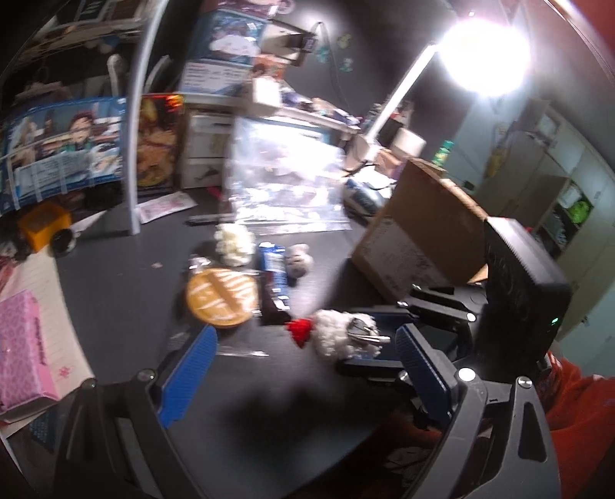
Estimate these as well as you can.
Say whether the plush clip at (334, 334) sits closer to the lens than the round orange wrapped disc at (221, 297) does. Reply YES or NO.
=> YES
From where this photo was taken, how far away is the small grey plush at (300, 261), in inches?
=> The small grey plush at (300, 261) appears at a camera distance of 11 in.
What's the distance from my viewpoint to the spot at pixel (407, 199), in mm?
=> The camera is separated from the spot at pixel (407, 199) by 260 mm.
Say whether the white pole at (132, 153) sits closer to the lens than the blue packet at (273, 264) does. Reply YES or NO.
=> YES
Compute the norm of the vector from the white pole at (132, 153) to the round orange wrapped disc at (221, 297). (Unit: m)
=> A string stretched from the white pole at (132, 153) to the round orange wrapped disc at (221, 297) would measure 0.18 m.
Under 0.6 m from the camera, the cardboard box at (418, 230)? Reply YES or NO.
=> YES
